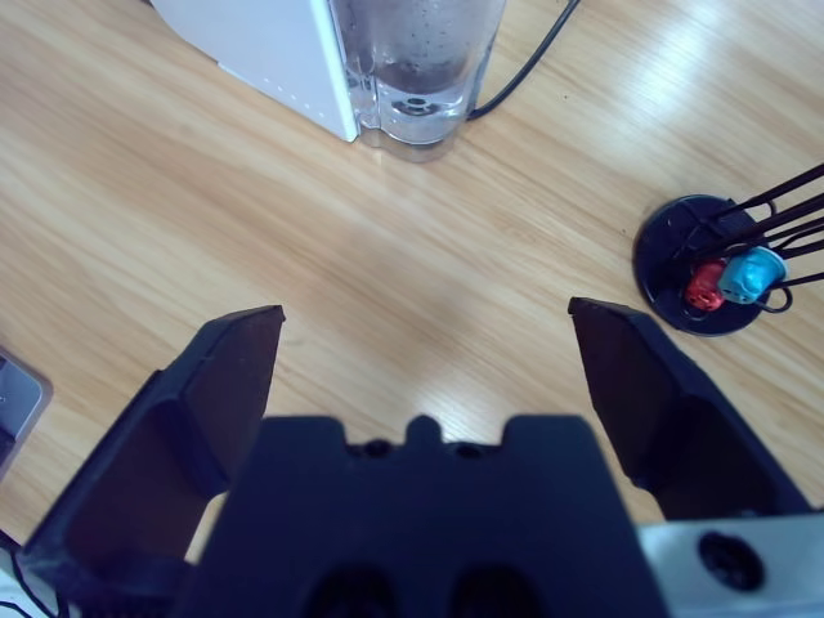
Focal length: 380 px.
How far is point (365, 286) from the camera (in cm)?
28.7
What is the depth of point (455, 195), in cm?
29.7
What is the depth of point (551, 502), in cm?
4.6
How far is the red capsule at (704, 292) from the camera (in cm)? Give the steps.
Real size ≈ 3.4 cm
Opposite edges: (704, 310), (706, 262)
Apparent size = √((706 − 704)² + (310 − 262)²) = 48 px
Depth = focal length × real size ÷ apparent size = 380 × 3.4 ÷ 48 = 26.9 cm
